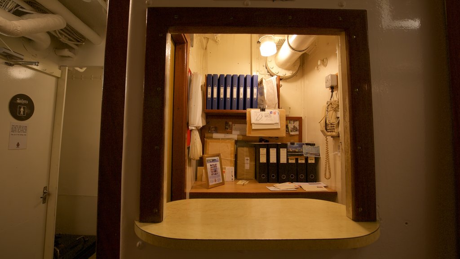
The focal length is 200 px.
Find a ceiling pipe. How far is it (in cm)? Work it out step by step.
Pixel: (289, 55)
Edge pixels: (273, 74), (307, 35)
Apparent span = √((307 − 273)² + (74 − 35)²) = 52 px
Physical span ≈ 46.5 cm
Depth = focal length × physical span / apparent span = 200 × 46.5 / 52 = 178.8 cm
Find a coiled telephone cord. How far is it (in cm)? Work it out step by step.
Pixel: (327, 162)
Edge pixels: (326, 136), (327, 179)
Apparent span = √((327 − 326)² + (179 − 136)²) = 43 px
Physical span ≈ 33.4 cm
Depth = focal length × physical span / apparent span = 200 × 33.4 / 43 = 155.3 cm
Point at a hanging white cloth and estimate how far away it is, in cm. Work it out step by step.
Pixel: (195, 116)
Edge pixels: (195, 159), (196, 72)
Apparent span = √((196 − 195)² + (159 − 72)²) = 87 px
Physical span ≈ 63.0 cm
Depth = focal length × physical span / apparent span = 200 × 63.0 / 87 = 144.8 cm
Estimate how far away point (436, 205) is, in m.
0.730
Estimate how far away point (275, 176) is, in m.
1.707
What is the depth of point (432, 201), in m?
0.731
